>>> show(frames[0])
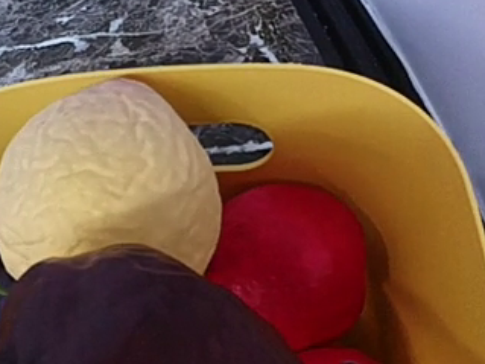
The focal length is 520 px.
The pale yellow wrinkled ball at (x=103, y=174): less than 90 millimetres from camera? no
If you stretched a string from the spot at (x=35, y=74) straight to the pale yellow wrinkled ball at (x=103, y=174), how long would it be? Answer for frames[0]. approx. 227 millimetres
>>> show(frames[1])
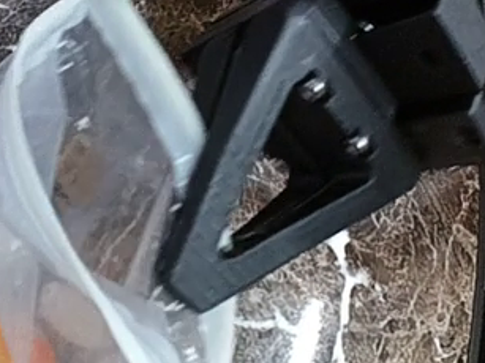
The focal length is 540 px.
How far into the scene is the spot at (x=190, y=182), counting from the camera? approx. 137 millimetres
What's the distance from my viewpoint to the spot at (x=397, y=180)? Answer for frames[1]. approx. 153 millimetres
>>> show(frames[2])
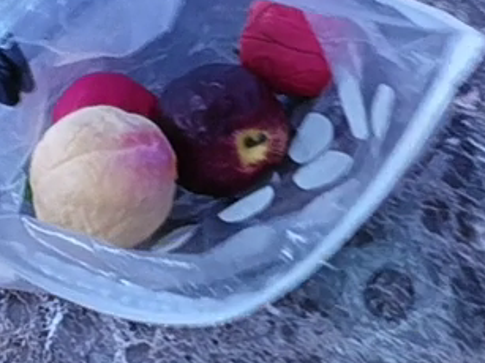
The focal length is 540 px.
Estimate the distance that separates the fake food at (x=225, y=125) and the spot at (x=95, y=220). approx. 81 millimetres
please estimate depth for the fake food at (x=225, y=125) approx. 274 millimetres
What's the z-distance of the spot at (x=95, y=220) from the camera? approx. 242 millimetres
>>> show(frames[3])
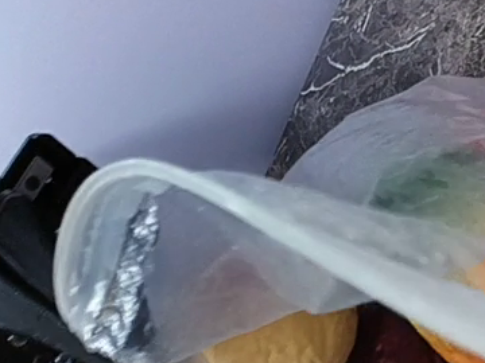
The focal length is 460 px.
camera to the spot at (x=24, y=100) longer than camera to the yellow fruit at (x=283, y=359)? yes
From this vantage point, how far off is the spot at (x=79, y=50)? approx. 627 millimetres
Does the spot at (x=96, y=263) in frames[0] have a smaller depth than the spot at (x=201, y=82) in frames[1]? yes
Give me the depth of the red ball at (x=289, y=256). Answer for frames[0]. approx. 195 millimetres
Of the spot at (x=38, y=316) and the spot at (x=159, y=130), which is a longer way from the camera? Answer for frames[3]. the spot at (x=159, y=130)
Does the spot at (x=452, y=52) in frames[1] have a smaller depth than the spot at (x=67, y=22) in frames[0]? yes
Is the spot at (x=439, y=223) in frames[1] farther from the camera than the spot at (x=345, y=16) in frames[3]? no
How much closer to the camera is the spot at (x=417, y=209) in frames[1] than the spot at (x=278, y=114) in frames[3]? 320 millimetres
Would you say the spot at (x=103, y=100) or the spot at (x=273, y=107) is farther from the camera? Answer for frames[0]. the spot at (x=273, y=107)
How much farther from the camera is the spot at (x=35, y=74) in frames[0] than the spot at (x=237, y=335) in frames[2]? 67 millimetres
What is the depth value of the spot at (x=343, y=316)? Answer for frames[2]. approx. 241 millimetres
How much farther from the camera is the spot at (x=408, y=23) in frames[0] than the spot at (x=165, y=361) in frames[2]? 72 millimetres
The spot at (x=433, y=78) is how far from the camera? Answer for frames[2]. approx. 119 millimetres
